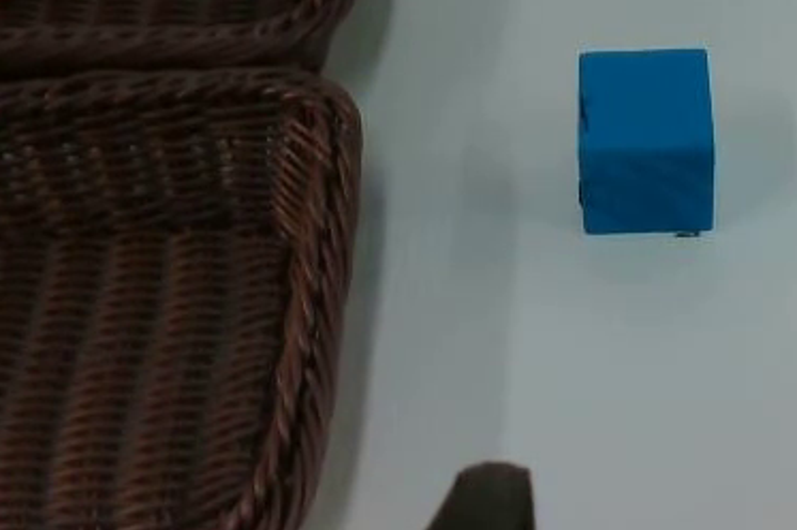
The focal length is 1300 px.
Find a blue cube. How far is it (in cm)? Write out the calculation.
Position in the image: (646, 139)
Endpoints: (646, 50), (646, 234)
Apparent span = 234 − 50 = 184 px
Actual span ≈ 6.8 cm
Distance = focal length × actual span ÷ apparent span = 1300 × 6.8 ÷ 184 = 48.0 cm
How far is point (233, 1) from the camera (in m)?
0.563
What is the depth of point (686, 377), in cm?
44.5
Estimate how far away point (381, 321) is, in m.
0.468
